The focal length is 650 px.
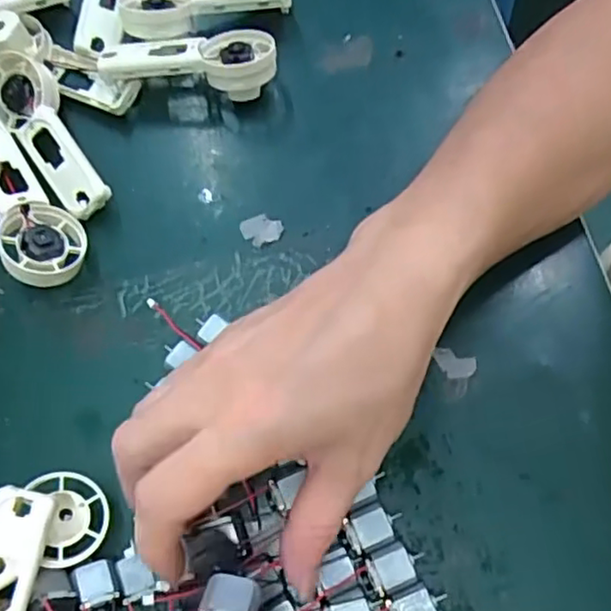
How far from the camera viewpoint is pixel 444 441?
0.31 m

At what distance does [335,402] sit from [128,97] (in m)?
0.23

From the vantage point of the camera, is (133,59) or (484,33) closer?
(133,59)

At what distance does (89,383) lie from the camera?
32.8 centimetres

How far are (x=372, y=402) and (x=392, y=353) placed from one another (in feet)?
0.06

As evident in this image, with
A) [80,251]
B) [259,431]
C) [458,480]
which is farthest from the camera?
[80,251]

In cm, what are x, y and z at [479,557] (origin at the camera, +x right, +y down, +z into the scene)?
(8.1, 11.8, 29.2)

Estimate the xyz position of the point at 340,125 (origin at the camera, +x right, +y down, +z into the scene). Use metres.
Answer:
(0.020, -0.100, 0.374)

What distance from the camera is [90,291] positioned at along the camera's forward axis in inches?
13.53

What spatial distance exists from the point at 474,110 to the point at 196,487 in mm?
203

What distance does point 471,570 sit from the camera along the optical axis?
11.42 inches

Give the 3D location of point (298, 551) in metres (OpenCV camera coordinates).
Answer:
(-0.003, 0.095, 0.243)

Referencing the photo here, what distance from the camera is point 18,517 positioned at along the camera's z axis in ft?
0.87

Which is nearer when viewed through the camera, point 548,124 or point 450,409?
point 548,124

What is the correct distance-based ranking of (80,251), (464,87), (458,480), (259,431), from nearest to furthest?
1. (259,431)
2. (458,480)
3. (80,251)
4. (464,87)

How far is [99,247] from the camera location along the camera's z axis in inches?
13.65

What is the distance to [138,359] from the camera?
0.33 m

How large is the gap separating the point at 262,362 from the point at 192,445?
38 millimetres

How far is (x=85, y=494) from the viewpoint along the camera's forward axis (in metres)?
0.29

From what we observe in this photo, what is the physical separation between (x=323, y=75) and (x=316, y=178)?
0.06m

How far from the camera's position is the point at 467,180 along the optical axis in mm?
268

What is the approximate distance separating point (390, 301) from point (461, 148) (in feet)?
0.28

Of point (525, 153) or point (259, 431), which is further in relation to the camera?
point (525, 153)
